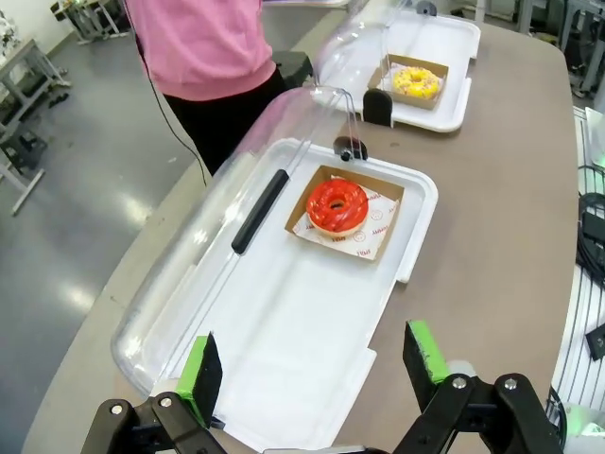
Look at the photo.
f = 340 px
**Down or up in the picture: which way must the red-glazed donut located at x=337, y=203 go to end up at the yellow donut located at x=417, y=82?**
up

**Check this for me: is the red-glazed donut located at x=337, y=203 wider than 2 inches? Yes or no?**
Yes.

**Tell me: right or left, which way does the yellow donut located at x=417, y=82 have to move to be centred across the width of the photo?**
left

